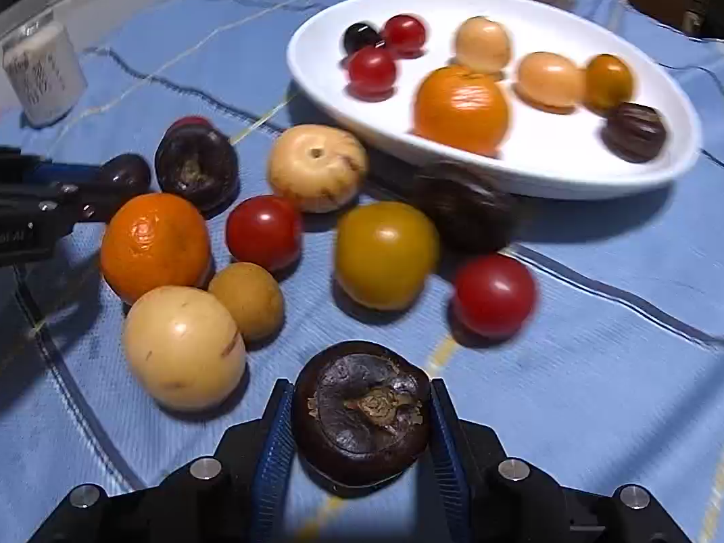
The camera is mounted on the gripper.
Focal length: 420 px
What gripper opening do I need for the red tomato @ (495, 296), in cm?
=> 2.8 cm
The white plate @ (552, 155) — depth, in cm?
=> 19.6 cm
